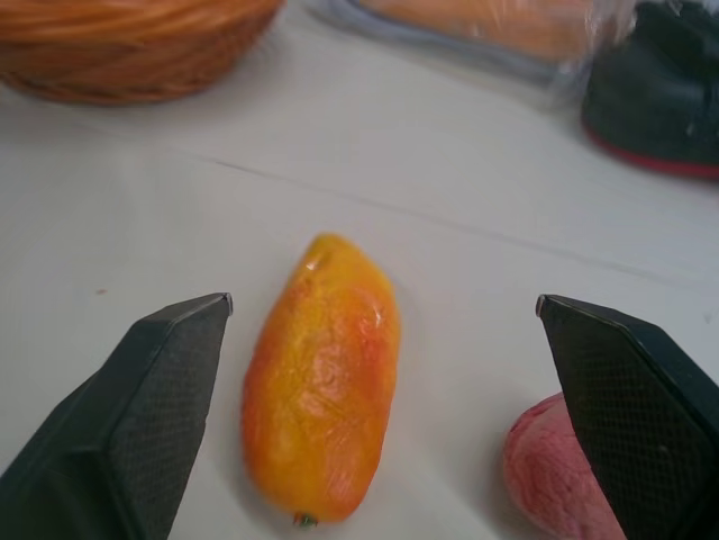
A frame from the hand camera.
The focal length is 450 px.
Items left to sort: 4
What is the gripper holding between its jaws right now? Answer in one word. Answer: Nothing
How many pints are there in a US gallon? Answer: There are 8 pints in a US gallon.
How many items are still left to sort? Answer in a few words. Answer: 4 items
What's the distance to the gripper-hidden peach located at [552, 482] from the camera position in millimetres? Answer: approx. 131 mm
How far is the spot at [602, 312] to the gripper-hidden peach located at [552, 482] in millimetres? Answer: approx. 77 mm
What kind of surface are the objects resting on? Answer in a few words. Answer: A plain white surface
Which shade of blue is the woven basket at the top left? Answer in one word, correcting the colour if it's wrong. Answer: Brown
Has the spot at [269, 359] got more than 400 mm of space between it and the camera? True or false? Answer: false
